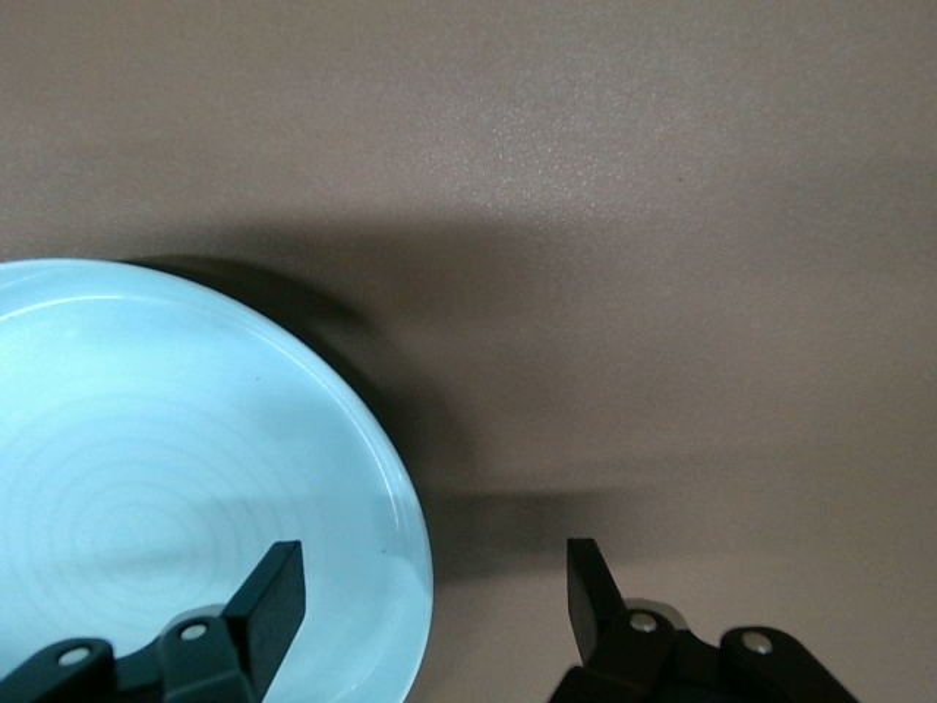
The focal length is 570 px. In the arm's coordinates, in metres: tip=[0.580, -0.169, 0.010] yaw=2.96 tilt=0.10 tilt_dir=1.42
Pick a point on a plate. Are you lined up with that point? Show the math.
Plate: at (177, 435)
Spot straight below the gripper: (436, 542)
Gap right in the image ≈ -0.078 m
Gap up in the image ≈ 0.033 m
Image right, in the arm's axes = (cos(yaw), sin(yaw)) = (cos(2.96), sin(2.96)) = (-0.984, 0.181)
Image up, in the arm's axes = (-sin(yaw), cos(yaw)) = (-0.181, -0.984)
Move = gap right × image right + gap up × image up = -0.078 × (-0.984, 0.181) + 0.033 × (-0.181, -0.984) = (0.071, -0.047) m
Goal = tip + move = (0.580, -0.169) + (0.071, -0.047) = (0.651, -0.216) m
Distance to move = √(0.071² + (-0.047)²) = 0.085 m
Lined up (within 0.02 m)? 0.085 ≥ 0.02, so no
